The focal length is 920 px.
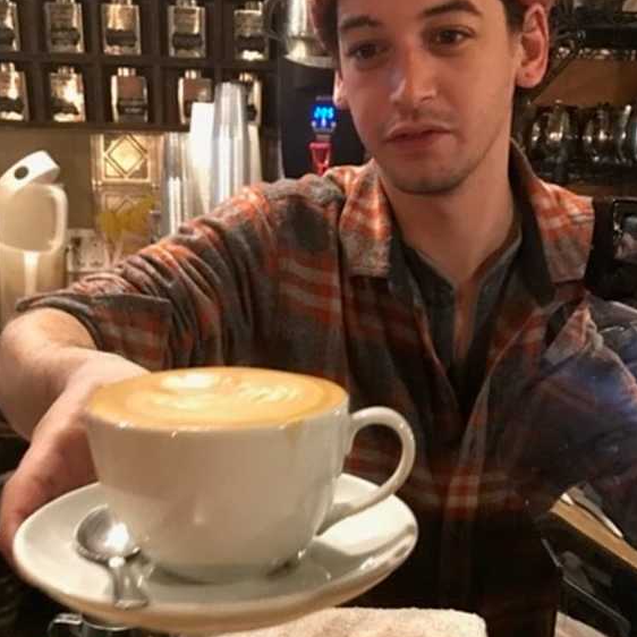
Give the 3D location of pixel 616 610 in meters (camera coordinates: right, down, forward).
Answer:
(0.21, 0.21, 0.64)

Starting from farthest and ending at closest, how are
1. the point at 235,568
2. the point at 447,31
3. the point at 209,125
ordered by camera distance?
the point at 209,125
the point at 447,31
the point at 235,568

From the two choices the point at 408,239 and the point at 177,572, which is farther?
the point at 408,239

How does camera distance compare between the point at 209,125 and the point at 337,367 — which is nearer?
the point at 337,367

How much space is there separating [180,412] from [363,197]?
2.67 ft

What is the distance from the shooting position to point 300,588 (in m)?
0.48

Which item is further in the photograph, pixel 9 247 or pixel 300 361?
pixel 9 247

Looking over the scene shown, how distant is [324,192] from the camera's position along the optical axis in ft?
4.20

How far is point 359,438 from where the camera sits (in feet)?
3.78

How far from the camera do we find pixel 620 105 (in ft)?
8.72

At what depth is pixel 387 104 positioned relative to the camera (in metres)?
1.11

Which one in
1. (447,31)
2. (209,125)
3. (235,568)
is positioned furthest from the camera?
(209,125)

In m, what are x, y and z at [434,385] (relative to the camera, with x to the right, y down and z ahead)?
(0.15, 0.09, 1.18)

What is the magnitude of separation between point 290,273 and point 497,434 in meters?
0.34

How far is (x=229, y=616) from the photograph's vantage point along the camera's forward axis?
45 centimetres

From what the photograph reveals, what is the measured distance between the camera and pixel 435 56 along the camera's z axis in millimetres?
1092

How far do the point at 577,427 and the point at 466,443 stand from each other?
28 centimetres

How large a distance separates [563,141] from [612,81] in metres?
0.43

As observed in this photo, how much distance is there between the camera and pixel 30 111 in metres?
2.50

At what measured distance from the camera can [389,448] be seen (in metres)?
1.15

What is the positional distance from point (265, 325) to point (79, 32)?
1547mm

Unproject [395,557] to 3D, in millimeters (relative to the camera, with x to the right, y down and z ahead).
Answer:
(43, 134, 513)

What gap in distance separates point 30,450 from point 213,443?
0.73 ft
